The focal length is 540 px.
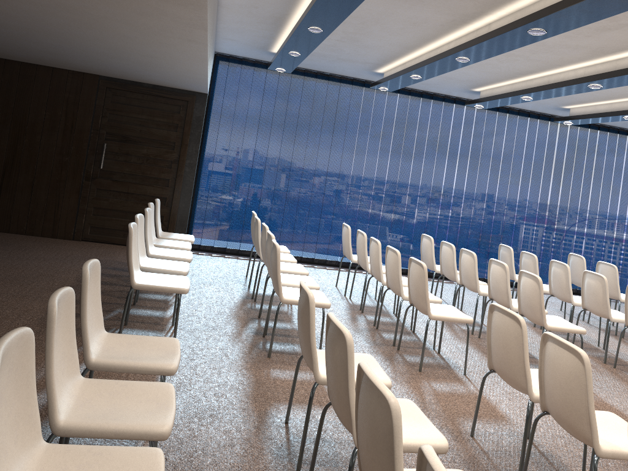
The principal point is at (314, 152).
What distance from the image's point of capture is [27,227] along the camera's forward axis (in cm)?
773

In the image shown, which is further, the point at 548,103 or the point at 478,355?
the point at 548,103

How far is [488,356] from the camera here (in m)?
3.43

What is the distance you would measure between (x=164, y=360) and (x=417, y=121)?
7092 millimetres

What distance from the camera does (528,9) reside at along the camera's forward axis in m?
4.44

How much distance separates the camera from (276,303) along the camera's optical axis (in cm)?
601

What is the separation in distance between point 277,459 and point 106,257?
4914 millimetres

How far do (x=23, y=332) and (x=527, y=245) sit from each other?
9180 mm

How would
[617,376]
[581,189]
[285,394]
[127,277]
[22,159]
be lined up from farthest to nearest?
[581,189]
[22,159]
[127,277]
[617,376]
[285,394]

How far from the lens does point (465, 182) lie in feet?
30.7

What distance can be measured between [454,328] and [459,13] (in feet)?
11.5

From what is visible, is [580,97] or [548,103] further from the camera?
[548,103]

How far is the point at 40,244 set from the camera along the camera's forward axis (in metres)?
7.27

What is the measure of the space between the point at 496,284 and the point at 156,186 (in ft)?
16.6

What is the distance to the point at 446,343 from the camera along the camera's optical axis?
5473 millimetres

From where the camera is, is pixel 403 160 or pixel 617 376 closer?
pixel 617 376

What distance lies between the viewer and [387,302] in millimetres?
6939

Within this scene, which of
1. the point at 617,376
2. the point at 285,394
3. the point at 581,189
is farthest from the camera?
the point at 581,189

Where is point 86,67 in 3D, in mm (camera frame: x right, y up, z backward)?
(-3066, 1151, -7252)

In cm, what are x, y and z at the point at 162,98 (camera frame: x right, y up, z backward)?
(-230, 82, -813)

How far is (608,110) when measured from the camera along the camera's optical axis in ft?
25.9

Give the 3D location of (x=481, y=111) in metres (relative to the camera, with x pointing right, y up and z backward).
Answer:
(2.92, 0.71, -9.38)

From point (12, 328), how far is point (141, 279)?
991 mm
